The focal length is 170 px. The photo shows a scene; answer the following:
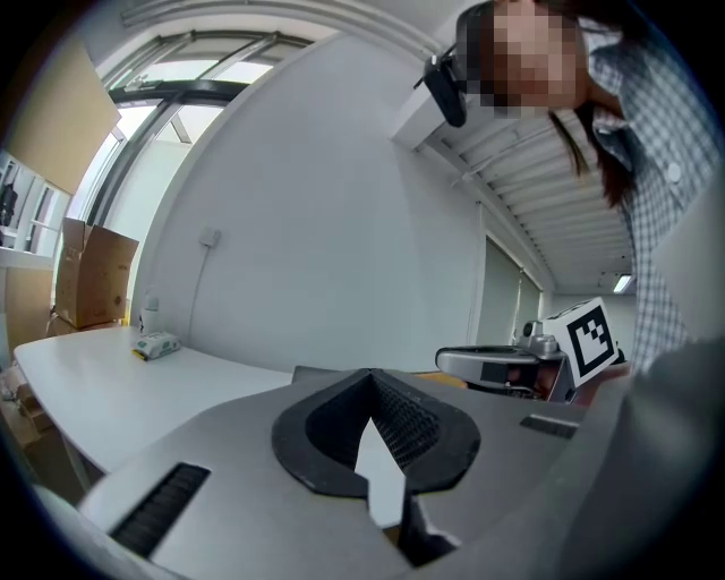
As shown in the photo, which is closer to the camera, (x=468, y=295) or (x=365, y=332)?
(x=365, y=332)

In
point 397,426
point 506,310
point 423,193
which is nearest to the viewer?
point 397,426

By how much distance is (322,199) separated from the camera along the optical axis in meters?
0.878

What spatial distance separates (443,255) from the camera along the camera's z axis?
49.64 inches

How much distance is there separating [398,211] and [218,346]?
1307mm

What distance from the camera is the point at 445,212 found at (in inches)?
50.88

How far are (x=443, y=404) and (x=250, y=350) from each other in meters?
0.927

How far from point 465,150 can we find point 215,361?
227.2 centimetres

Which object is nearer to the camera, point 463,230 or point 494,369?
point 494,369

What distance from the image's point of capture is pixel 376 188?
101.9 cm

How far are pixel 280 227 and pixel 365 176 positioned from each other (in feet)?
2.065

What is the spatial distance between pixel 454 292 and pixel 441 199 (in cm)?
78.9

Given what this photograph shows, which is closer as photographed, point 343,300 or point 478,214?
point 343,300

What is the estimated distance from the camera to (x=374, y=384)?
0.099m

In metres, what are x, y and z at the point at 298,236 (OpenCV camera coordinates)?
(-0.343, -0.271, 0.828)

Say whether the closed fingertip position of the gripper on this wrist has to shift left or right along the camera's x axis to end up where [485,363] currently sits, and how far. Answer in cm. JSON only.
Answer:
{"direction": "right", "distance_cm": 10.8}

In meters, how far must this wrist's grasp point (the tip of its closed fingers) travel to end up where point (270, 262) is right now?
0.835

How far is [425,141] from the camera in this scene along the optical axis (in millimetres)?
1084

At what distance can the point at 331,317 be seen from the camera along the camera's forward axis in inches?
35.35

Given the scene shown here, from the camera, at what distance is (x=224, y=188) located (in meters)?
0.659

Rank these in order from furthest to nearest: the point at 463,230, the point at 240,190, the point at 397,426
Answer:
the point at 463,230, the point at 240,190, the point at 397,426

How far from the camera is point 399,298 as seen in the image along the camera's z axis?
1079 mm

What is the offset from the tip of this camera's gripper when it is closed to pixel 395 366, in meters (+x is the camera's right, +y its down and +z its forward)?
(0.197, 0.467, 0.961)

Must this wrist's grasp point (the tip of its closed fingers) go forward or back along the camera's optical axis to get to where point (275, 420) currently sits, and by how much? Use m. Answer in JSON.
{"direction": "back", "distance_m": 0.058}

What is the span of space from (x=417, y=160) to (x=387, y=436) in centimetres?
163.9

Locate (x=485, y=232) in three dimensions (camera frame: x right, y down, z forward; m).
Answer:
(1.267, -0.589, 1.539)

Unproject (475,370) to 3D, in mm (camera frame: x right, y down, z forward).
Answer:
(109, 82, 142)
